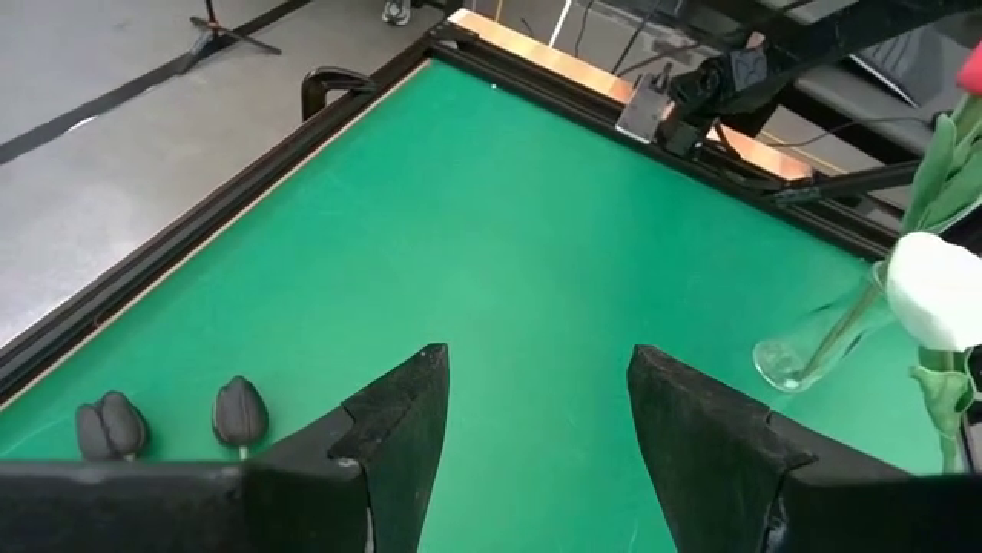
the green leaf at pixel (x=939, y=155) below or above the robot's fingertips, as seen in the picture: above
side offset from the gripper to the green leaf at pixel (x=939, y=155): 0.269 m right
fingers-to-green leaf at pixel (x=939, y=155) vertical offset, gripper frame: 0.024 m up
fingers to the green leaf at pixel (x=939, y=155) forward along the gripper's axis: 0.222 m
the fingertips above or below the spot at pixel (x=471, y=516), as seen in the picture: above
